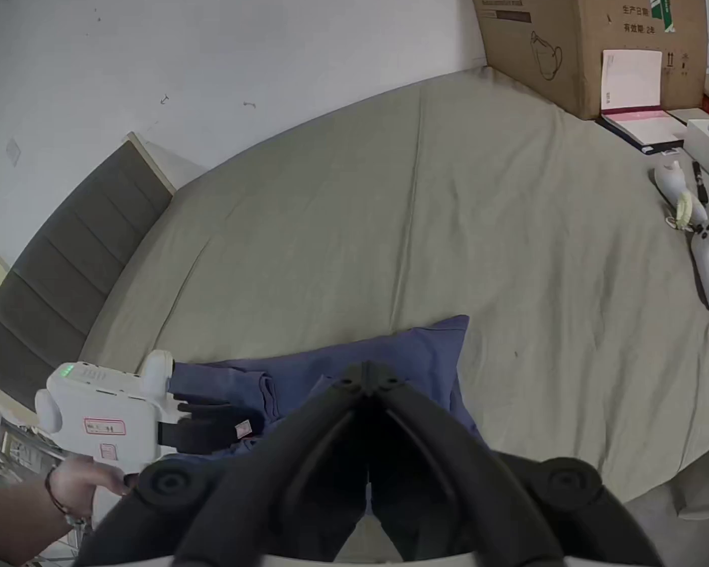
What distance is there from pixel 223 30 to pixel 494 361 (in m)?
1.227

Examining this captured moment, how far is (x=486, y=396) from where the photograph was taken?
239 millimetres

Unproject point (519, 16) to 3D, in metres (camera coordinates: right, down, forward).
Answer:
(0.424, -0.666, 0.420)

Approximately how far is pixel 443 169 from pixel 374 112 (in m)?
0.449

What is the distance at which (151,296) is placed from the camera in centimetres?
60.6

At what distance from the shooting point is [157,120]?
0.924 metres

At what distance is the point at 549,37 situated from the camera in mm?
369

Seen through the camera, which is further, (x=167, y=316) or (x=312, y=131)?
(x=312, y=131)

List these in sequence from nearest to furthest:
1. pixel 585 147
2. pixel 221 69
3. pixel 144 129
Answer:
pixel 585 147 < pixel 221 69 < pixel 144 129

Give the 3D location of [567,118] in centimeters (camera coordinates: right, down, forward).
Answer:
(45.7, -33.9, 42.5)

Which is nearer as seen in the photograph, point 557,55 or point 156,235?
point 557,55

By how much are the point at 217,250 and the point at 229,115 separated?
2.365ft

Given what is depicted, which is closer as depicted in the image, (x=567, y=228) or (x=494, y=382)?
(x=494, y=382)

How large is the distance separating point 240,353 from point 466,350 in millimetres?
298

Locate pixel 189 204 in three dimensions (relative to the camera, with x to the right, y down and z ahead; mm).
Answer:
(-614, -276, 920)

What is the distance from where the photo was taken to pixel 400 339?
0.296 meters

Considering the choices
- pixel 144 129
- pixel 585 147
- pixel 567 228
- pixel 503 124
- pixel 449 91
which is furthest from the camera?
pixel 144 129

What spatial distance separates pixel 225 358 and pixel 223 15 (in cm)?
110.7

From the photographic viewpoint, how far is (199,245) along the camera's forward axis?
2.140 feet

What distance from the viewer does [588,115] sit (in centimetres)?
39.7

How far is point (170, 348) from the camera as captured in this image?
0.454 metres

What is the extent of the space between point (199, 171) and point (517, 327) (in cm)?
137.1

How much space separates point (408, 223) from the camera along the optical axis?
0.413 meters
